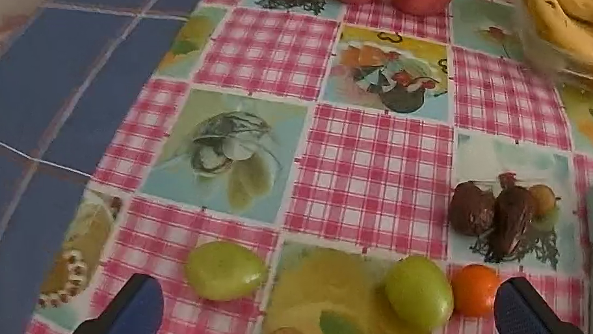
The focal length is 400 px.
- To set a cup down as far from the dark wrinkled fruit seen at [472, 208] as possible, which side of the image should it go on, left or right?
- left
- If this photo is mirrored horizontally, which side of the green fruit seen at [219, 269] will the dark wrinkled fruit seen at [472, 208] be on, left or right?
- left
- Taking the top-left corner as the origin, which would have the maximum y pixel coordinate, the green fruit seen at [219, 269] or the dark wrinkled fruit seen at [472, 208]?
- the green fruit
